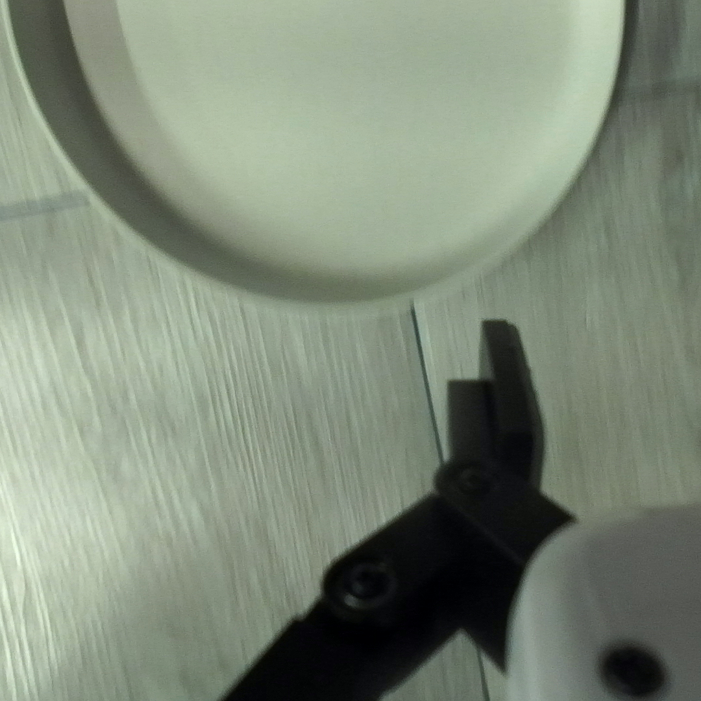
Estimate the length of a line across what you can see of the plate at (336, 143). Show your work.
Physical size: about 22.5 cm
Opposite edges: (63, 151), (589, 151)
Size in the image = 589 - 63 = 526 px
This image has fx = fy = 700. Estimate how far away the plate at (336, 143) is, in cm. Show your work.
Distance from the camera = focal length * physical size / size in the image = 700 * 22.5 / 526 = 29.9 cm
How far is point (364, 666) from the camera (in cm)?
9.1
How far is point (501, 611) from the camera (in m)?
0.109
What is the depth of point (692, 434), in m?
0.372
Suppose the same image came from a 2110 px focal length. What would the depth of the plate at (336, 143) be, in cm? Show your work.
Distance from the camera = focal length * physical size / size in the image = 2110 * 22.5 / 526 = 90.3 cm
